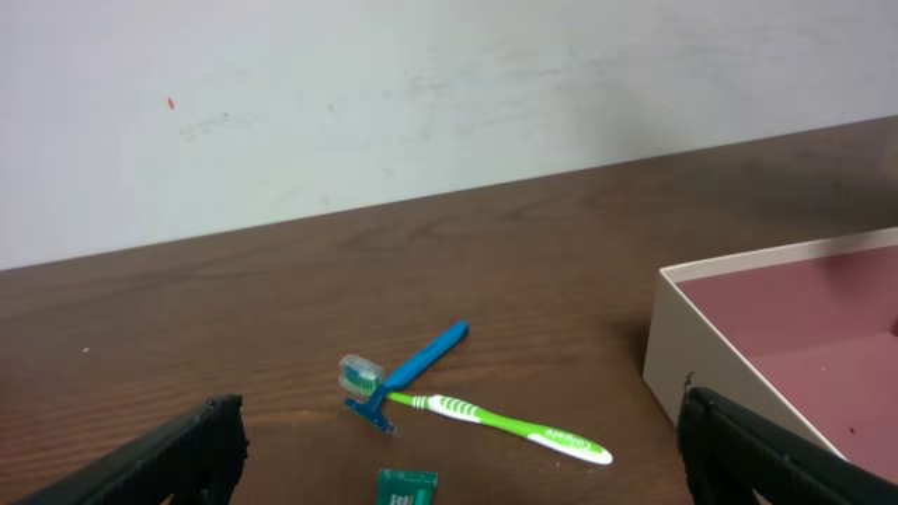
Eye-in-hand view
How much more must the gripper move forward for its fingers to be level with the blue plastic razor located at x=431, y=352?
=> 20.7 cm
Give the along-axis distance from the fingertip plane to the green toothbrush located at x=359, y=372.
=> 17.9 cm
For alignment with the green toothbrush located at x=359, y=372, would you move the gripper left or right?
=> left
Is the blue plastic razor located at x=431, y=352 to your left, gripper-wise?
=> yes
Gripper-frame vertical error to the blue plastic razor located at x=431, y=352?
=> down: 14.8 cm
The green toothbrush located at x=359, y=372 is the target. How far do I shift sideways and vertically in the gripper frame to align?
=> left: 6.5 cm, down: 14.3 cm
